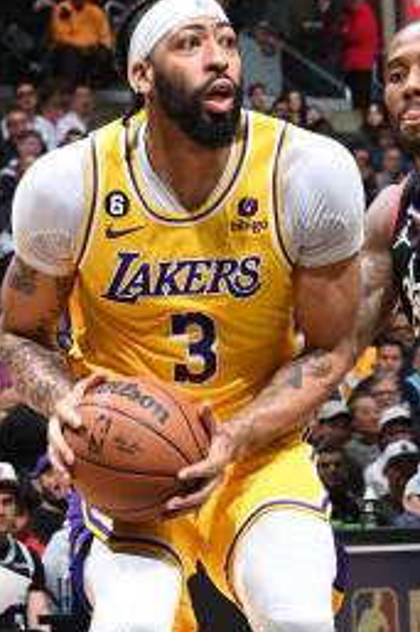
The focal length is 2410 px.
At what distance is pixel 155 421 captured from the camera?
5078 mm

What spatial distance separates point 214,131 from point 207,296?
37 centimetres

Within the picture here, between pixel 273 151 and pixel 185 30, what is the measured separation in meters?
0.34

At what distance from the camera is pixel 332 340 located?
18.2 feet

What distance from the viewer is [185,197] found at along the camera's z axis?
216 inches

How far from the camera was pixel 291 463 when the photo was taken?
5518 mm

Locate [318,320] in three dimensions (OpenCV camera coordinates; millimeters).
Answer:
(248, 11, 5540)

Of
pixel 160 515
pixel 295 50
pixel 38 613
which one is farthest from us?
pixel 295 50

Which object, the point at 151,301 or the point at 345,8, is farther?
the point at 345,8

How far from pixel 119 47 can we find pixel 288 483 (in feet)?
3.59

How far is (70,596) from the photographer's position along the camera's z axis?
10670 mm

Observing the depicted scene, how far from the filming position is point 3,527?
10645mm

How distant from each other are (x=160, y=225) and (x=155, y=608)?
902 mm

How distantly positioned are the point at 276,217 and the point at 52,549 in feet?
18.5

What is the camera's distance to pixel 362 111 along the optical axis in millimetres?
21780

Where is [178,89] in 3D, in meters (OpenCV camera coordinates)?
(-0.07, -0.50, 5.44)

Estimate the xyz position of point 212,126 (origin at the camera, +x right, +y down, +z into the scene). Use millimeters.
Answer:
(6, -419, 5389)

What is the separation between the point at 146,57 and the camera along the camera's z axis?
5.53 metres

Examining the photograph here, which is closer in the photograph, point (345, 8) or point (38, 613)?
point (38, 613)

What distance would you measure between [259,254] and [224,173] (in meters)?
0.20

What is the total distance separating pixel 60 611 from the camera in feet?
35.1

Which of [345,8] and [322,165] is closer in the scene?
[322,165]

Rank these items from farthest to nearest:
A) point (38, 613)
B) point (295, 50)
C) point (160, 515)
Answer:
point (295, 50) → point (38, 613) → point (160, 515)
